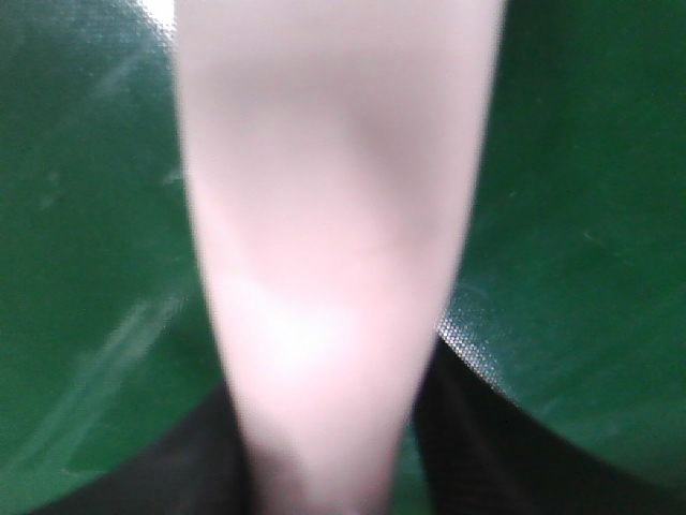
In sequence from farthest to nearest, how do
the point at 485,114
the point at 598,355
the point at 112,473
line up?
the point at 598,355 → the point at 485,114 → the point at 112,473

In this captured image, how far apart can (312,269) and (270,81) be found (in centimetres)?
2.6

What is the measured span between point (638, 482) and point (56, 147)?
0.132 metres

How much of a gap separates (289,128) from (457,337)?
95 millimetres

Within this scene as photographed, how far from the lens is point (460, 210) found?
111mm

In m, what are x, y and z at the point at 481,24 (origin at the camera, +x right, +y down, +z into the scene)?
(0.026, -0.041, 0.102)

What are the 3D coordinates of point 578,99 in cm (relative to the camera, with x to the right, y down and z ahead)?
(5.3, -3.1, 12.1)

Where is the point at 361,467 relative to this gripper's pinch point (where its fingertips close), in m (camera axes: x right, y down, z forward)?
(0.003, 0.007, -0.034)

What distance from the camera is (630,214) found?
0.132m

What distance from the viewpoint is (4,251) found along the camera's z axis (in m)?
0.138

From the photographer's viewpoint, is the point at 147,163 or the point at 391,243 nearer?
the point at 391,243

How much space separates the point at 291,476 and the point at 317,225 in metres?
0.043

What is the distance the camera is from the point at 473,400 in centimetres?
8.9

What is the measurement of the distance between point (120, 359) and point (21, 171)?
5.7 centimetres

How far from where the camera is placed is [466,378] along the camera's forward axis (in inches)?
3.81

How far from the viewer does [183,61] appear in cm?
7.4

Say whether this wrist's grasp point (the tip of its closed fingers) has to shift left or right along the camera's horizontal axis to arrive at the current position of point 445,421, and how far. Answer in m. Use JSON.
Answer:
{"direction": "right", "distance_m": 0.018}

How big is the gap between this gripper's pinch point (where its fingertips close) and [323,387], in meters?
0.039

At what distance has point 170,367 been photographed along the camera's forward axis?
15.2 centimetres

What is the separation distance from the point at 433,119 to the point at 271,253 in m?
0.030

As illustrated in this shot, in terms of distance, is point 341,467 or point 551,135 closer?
point 341,467

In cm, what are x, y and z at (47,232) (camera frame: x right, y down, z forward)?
(-7.5, -0.2, 13.6)

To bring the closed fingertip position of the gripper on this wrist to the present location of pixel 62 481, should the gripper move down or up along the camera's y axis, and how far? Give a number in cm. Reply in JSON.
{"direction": "down", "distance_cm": 4.7}

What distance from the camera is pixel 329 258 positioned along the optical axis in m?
0.076

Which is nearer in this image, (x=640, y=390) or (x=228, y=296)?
(x=228, y=296)

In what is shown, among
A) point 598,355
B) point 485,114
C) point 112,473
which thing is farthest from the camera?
point 598,355

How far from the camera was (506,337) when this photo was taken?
0.482 ft
